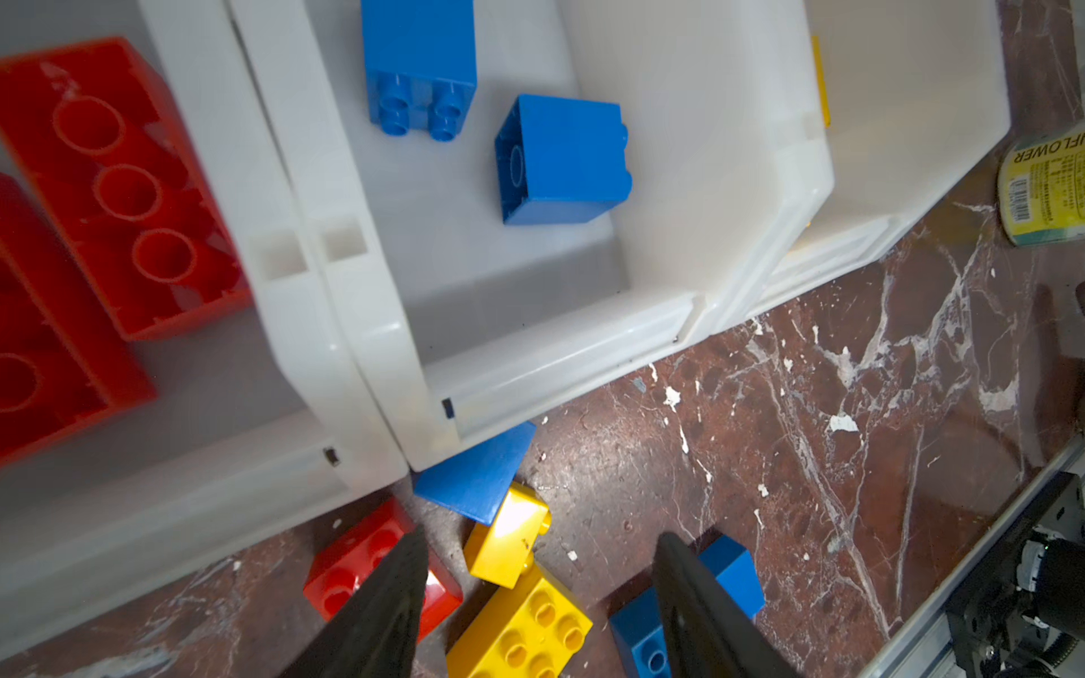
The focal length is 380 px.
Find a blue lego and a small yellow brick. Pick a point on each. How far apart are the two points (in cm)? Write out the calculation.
Blue lego: at (563, 177), depth ~ 12.7 cm
Small yellow brick: at (499, 556), depth ~ 14.3 cm
Offset across the image ~ 12.9 cm
Depth offset = 14.3 - 12.7 = 1.6 cm
Total distance = sqrt(offset across the image**2 + depth offset**2) = sqrt(12.9**2 + 1.6**2) = 13.0 cm
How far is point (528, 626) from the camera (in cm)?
14.3
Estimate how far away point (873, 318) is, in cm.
24.6
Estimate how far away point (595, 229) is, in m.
0.168
